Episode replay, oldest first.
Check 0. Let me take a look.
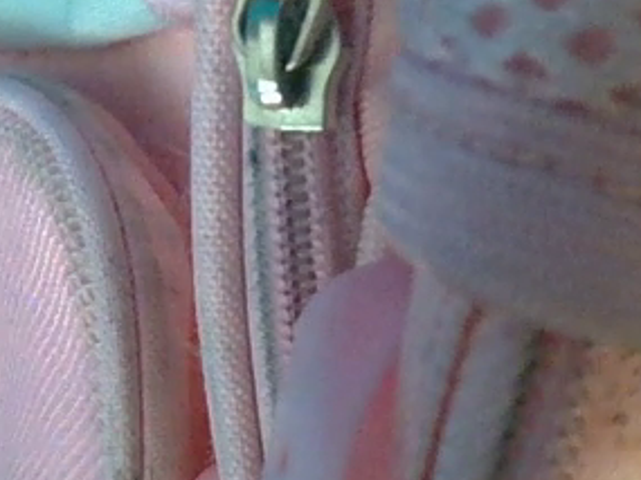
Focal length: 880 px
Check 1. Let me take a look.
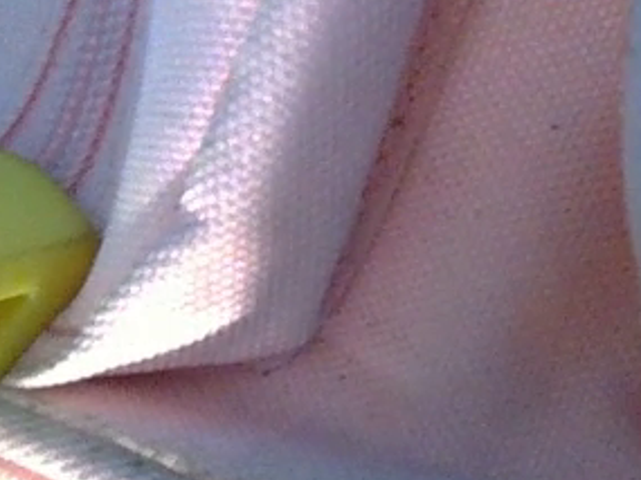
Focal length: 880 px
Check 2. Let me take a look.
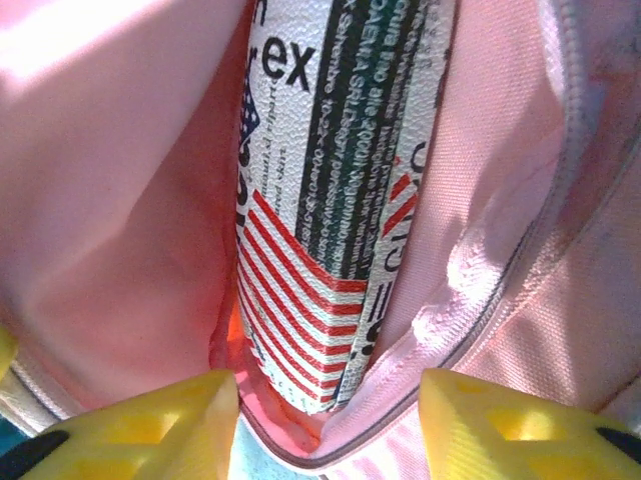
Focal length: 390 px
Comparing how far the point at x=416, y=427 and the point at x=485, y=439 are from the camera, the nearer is the point at x=485, y=439.
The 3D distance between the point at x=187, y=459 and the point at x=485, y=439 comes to 1.9 inches.
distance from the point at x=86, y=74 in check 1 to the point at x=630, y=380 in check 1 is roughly 2.6 inches
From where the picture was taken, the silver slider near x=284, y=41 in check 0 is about 3.9 inches away.
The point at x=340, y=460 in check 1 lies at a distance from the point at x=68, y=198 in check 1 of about 1.5 inches.
